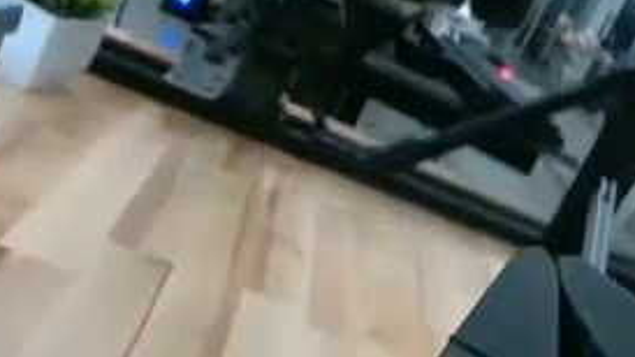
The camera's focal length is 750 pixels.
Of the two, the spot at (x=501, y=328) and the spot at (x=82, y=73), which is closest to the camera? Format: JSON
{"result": "spot at (x=501, y=328)"}
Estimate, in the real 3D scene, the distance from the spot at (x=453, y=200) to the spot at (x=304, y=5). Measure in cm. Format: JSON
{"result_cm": 25.1}
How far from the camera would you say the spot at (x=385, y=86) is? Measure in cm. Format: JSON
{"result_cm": 114.0}
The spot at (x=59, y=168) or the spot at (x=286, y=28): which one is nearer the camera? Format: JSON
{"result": "spot at (x=59, y=168)"}
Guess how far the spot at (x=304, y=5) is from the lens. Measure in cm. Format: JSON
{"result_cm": 73.0}
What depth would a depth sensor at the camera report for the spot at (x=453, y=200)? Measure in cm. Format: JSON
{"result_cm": 79.4}
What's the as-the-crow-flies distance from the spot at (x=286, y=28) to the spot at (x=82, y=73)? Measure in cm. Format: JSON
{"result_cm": 18.1}
